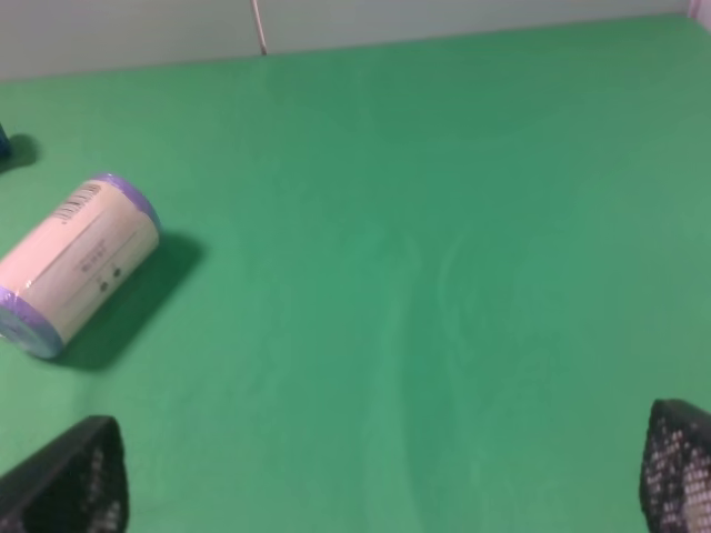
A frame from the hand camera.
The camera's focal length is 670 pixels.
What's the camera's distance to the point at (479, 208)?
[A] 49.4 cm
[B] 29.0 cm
[A] 49.4 cm
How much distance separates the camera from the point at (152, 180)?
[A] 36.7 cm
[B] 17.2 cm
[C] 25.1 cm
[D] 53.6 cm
[D] 53.6 cm
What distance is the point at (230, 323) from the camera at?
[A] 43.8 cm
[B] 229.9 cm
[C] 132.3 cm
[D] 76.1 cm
[A] 43.8 cm
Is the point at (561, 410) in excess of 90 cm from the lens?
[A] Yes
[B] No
[B] No
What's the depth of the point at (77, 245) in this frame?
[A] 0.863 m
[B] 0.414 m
[B] 0.414 m
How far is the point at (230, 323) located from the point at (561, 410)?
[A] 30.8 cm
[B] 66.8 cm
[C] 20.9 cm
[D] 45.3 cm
[C] 20.9 cm
